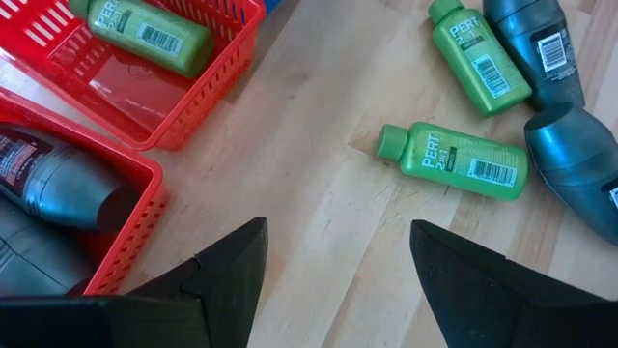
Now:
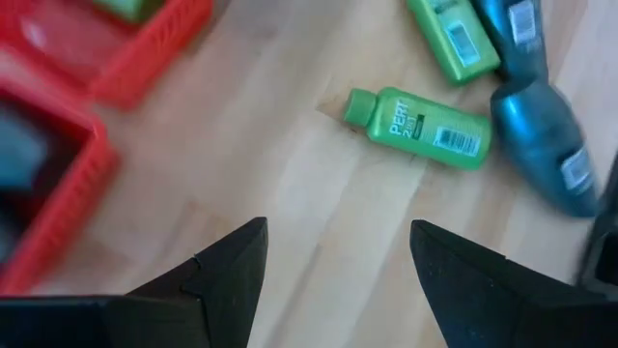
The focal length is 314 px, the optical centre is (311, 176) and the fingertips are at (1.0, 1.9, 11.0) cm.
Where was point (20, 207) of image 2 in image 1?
[91, 245]
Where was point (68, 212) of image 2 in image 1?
[127, 247]
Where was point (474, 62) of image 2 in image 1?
[504, 93]
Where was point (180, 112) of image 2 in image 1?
[223, 153]
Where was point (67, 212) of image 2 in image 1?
[127, 247]
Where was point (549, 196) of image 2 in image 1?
[598, 227]
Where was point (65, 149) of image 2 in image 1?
[127, 189]
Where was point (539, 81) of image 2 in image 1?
[575, 109]
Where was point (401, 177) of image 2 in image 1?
[436, 208]
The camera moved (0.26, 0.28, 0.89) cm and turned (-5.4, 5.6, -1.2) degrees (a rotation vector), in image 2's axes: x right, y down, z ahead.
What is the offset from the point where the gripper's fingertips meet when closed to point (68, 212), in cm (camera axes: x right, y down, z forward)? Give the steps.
Match in image 1: (127, 247)
Lens distortion: small, but the point shifts too little to triangulate reliably
Estimated depth: about 15.2 cm
Right of the camera: about -12.0 cm
Down from the camera: about 1.7 cm
From the fingertips = (right, down, depth) - fingertips = (-12.0, 1.7, 15.2) - (1.0, 1.9, 11.0) = (-13.0, -0.2, 4.2) cm
If I closed now, would that point be between the fingertips? no
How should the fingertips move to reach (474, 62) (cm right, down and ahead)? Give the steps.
Match in image 1: (504, 93)
Lens distortion: small
Corrected for the turn = (504, 93) rotated by (5.4, -5.6, 1.2) degrees = (471, 70)
Disparity in y = 70 - 62 = 8 px, too small to triangulate
Estimated depth: about 21.6 cm
Right of the camera: about 11.4 cm
Down from the camera: about -8.0 cm
From the fingertips = (right, down, depth) - fingertips = (11.4, -8.0, 21.6) - (1.0, 1.9, 11.0) = (10.4, -9.9, 10.6) cm
If I closed now, would that point be between the fingertips? no
